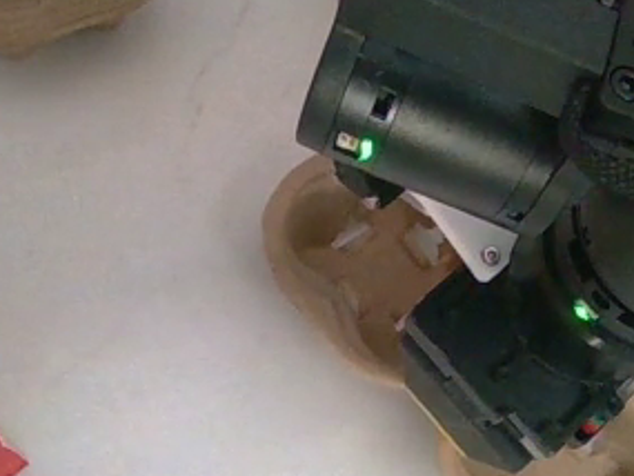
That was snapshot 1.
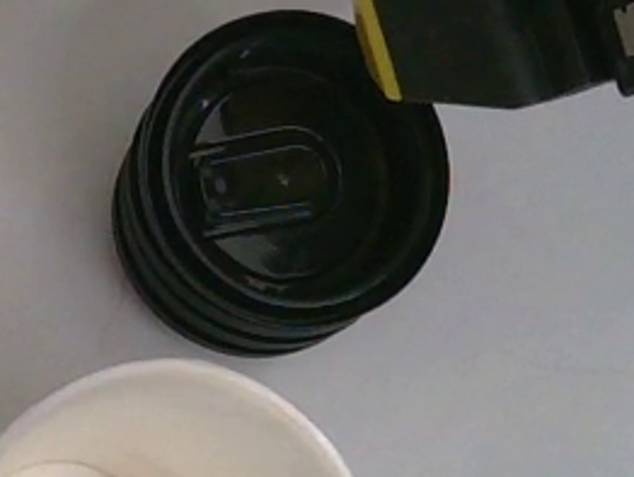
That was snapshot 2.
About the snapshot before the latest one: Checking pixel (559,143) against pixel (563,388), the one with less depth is pixel (559,143).
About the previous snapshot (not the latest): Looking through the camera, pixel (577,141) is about 15.5 cm away.
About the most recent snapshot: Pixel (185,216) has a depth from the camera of 25.7 cm.
